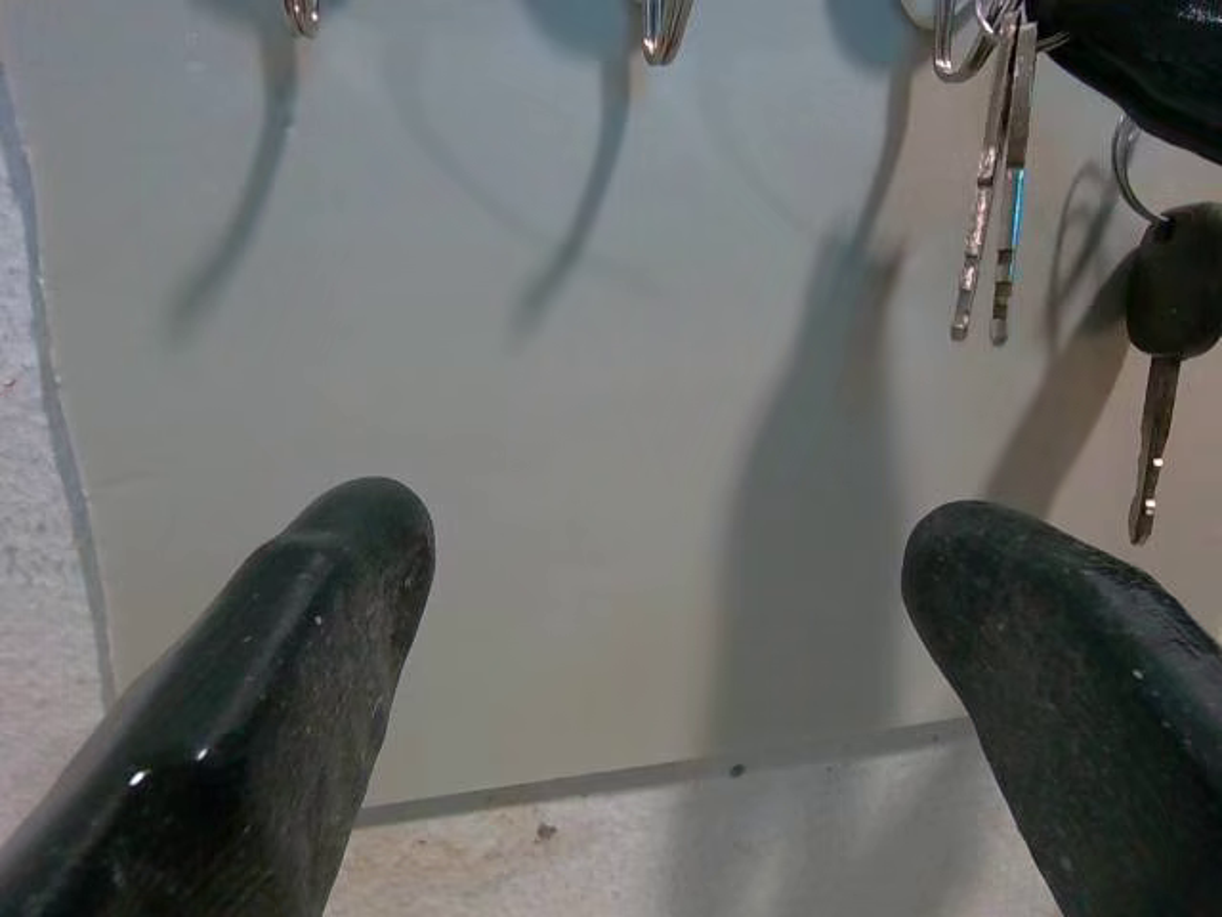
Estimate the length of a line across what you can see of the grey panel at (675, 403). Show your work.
True span ≈ 24.1 cm
Endpoints: (63, 403), (1138, 403)
Span in pixels = 1138 - 63 = 1075 px
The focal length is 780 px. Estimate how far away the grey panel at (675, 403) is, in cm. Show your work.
Distance from the camera = focal length · true span / span in pixels = 780 · 24.1 / 1075 = 17.5 cm
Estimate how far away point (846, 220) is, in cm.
16.4
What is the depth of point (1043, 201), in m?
0.172
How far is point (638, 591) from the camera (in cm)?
18.0
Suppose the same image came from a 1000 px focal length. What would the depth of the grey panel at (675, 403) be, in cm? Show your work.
Distance from the camera = focal length · true span / span in pixels = 1000 · 24.1 / 1075 = 22.4 cm
